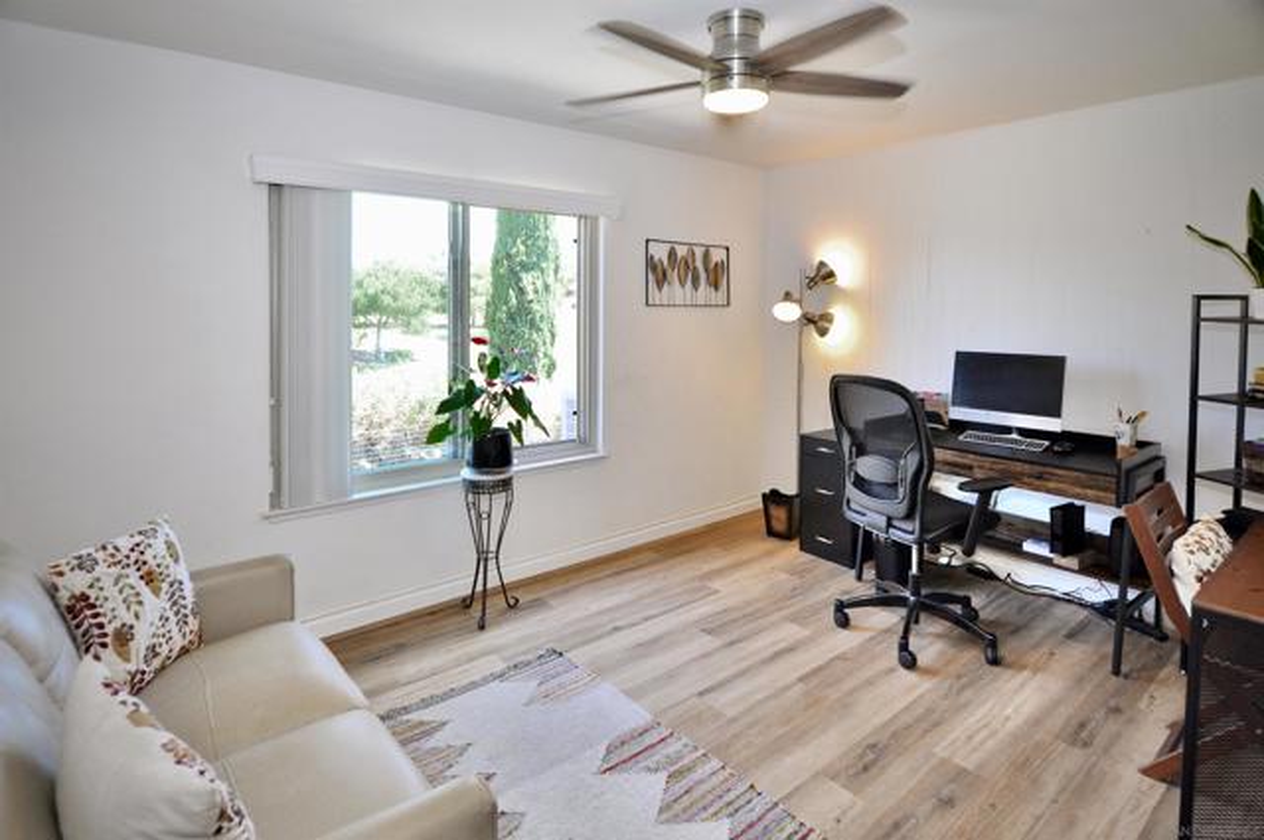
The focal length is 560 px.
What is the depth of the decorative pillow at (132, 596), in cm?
163.0
